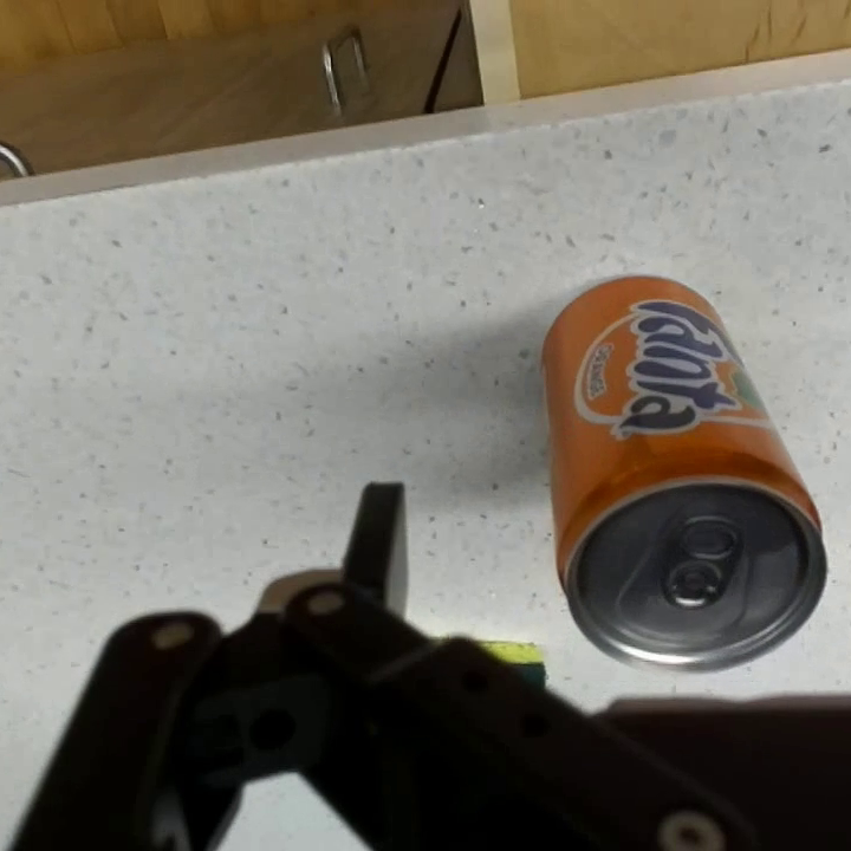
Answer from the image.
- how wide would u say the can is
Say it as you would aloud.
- five centimetres
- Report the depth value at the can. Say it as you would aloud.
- eighteen centimetres
